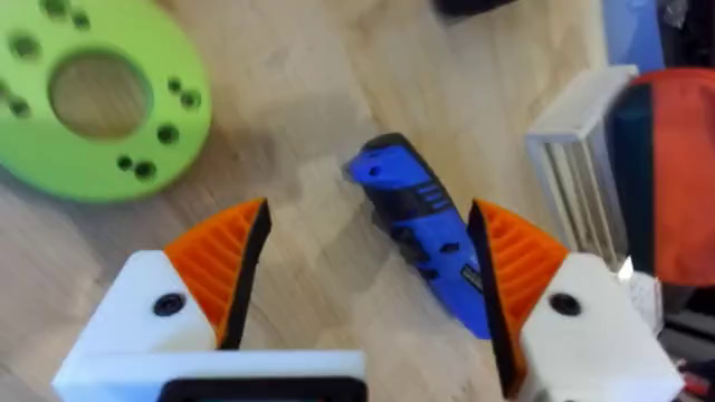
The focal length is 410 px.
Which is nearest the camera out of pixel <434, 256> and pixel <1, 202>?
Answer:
Pixel <1, 202>
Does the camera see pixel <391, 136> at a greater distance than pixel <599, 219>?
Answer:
No
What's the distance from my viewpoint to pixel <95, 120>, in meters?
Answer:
About 0.183 m
